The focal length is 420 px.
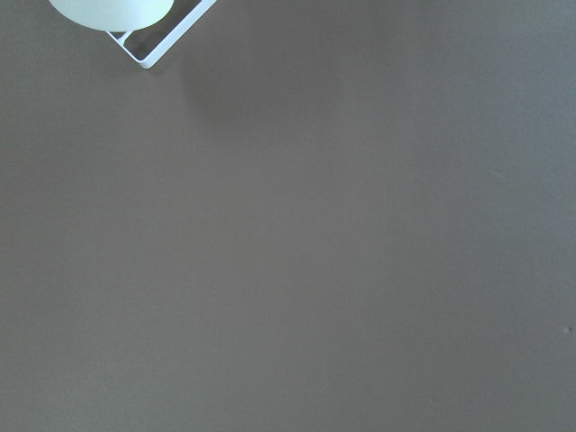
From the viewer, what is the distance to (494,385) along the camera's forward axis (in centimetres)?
33.2

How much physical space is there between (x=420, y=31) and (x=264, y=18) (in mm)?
125

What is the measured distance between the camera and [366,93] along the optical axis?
1.095ft

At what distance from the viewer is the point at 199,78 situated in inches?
13.20

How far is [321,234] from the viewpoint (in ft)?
1.096

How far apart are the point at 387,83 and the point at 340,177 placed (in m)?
0.084

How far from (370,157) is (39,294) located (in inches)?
11.34

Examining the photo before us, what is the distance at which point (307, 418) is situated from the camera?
33.4cm

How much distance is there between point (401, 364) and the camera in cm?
33.3

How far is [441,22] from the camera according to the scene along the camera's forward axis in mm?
333

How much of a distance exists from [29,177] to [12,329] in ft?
0.407

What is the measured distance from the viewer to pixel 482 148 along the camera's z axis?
33.3cm

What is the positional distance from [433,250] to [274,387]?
6.59 inches

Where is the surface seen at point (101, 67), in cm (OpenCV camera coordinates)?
(-15.1, -12.2, 33.6)

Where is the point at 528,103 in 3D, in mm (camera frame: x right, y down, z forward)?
(191, -92, 333)

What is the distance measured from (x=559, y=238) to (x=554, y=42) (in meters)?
0.156

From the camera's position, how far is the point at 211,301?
0.335m

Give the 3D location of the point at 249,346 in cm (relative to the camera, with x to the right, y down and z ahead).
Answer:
(-3.1, 10.3, 33.5)
